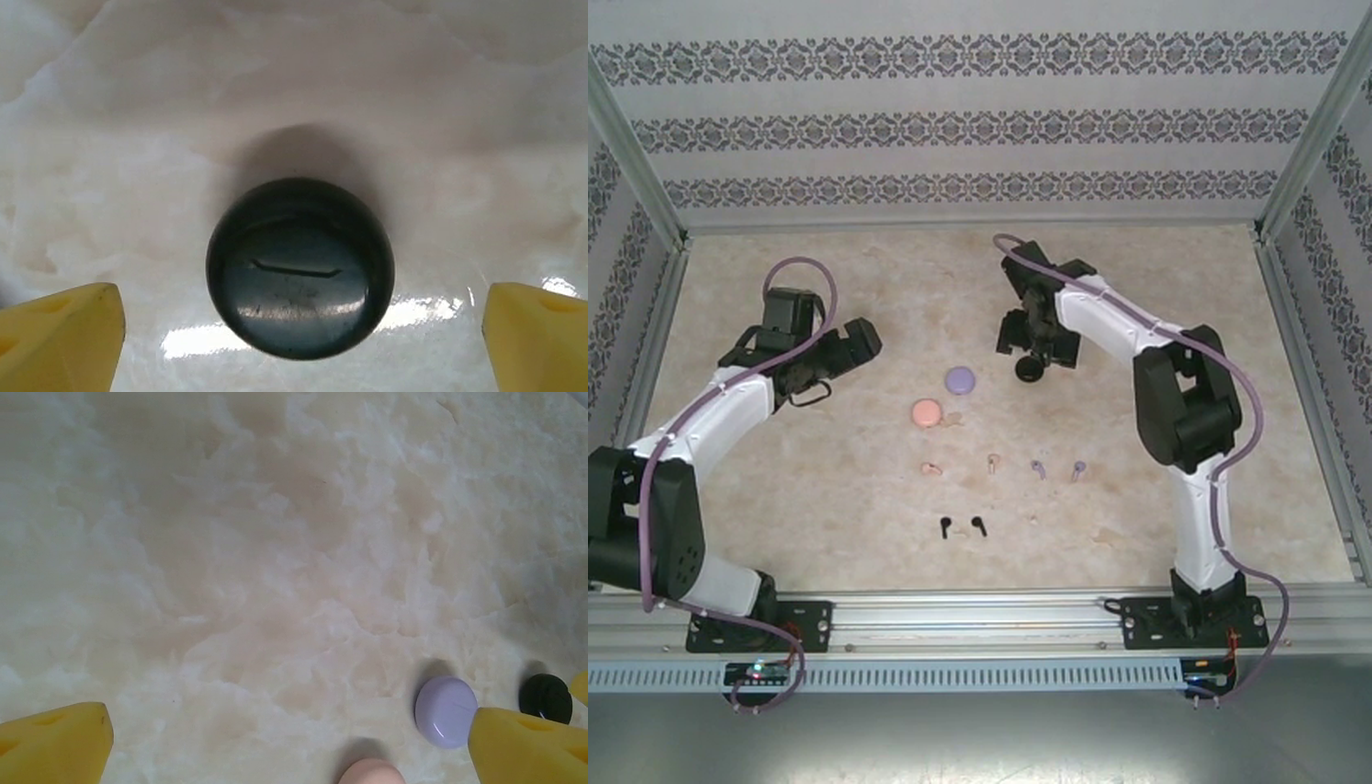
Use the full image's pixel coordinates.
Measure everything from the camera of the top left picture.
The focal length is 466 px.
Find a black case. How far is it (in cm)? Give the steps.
Pixel: (300, 266)
Endpoints: (236, 204), (367, 335)
Size in the image = √((367 - 236)² + (335 - 204)²) = 185 px
Real size ≈ 4.7 cm
Depth = focal length × real size / size in the image = 466 × 4.7 / 185 = 11.8 cm
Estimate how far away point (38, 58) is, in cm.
12.8
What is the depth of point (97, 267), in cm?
14.2
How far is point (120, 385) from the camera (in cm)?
15.1
